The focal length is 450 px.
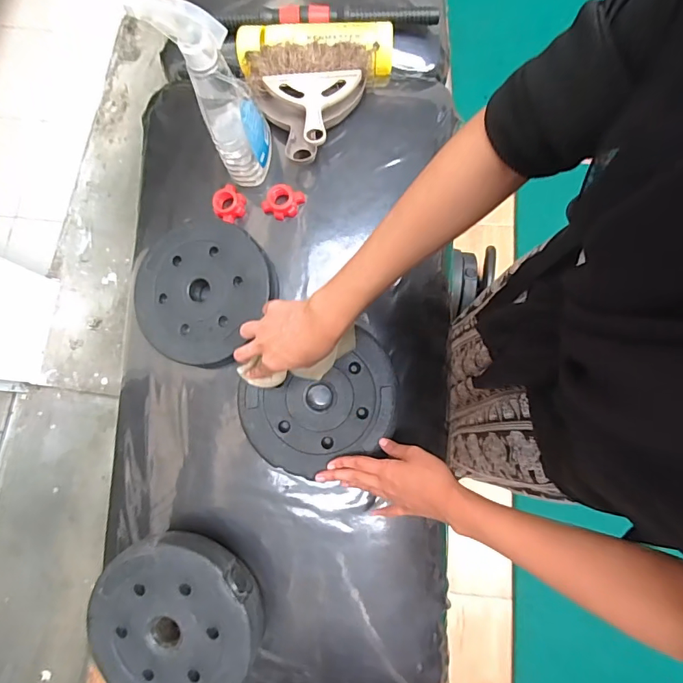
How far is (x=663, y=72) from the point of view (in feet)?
0.617

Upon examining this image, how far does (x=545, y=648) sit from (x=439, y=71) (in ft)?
4.427

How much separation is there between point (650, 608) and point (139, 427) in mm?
560

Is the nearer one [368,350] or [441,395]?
[368,350]

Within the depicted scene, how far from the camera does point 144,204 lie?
0.619m

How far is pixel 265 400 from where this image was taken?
533 millimetres

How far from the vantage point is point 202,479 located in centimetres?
56.7

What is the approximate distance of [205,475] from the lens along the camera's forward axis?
1.865ft

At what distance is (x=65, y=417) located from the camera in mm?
1196

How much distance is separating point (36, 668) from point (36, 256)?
116.6 cm

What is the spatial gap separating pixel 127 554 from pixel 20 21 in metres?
2.072

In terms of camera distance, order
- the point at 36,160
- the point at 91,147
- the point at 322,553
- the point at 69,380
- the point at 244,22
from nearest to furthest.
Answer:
the point at 322,553 → the point at 244,22 → the point at 69,380 → the point at 91,147 → the point at 36,160

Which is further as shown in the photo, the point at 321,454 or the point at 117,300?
the point at 117,300

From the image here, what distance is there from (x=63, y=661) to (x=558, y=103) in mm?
1445

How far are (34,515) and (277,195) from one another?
1.099 meters

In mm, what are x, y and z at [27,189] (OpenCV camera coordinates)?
(-1126, -544, 1620)

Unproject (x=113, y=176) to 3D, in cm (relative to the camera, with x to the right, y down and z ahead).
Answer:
(-65.1, -47.3, 128.9)

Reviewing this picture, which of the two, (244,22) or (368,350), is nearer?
(368,350)

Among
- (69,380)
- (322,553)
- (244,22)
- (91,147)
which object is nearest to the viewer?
(322,553)

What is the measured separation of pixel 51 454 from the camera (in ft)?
3.867

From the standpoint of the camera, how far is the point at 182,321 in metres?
0.568

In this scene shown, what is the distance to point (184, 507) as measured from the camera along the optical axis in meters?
0.565

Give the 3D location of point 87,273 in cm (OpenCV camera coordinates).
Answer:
(-69.2, -18.5, 123.1)
